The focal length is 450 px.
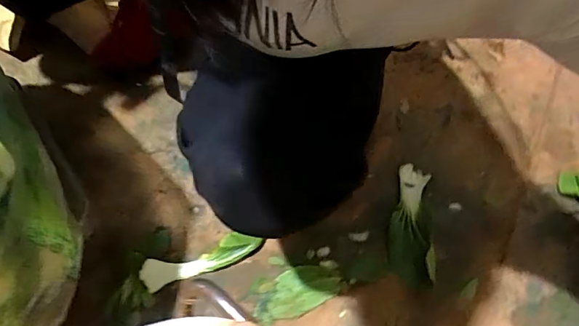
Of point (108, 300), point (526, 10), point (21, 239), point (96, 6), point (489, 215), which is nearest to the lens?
point (526, 10)

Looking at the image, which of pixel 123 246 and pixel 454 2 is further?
pixel 123 246

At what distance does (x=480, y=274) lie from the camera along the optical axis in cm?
56.6

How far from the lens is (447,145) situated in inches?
26.51

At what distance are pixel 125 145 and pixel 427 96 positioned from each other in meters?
0.480

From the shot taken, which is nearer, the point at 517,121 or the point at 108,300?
the point at 108,300

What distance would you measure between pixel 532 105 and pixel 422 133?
0.610 feet

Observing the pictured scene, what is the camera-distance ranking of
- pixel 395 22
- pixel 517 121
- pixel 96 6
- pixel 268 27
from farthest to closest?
pixel 96 6 > pixel 517 121 > pixel 268 27 > pixel 395 22

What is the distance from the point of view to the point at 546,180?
0.639 m

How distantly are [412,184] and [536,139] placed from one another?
21.8cm

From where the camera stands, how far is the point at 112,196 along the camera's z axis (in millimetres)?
615

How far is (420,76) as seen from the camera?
74.5 cm

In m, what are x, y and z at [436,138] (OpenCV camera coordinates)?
(0.222, -0.037, 0.681)

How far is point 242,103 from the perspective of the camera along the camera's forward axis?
0.311 metres

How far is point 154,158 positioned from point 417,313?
16.72 inches

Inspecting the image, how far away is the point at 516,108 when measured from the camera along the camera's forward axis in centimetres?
70.7

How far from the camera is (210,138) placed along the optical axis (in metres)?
0.311

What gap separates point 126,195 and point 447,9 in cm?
52.1

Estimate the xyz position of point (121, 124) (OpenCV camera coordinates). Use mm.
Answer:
(-264, -61, 703)

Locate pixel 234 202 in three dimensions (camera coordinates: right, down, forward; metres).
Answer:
(-0.037, 0.027, 0.301)

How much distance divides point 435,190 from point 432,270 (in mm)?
119

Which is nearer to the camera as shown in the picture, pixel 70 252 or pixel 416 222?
pixel 70 252

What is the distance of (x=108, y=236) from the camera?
584mm
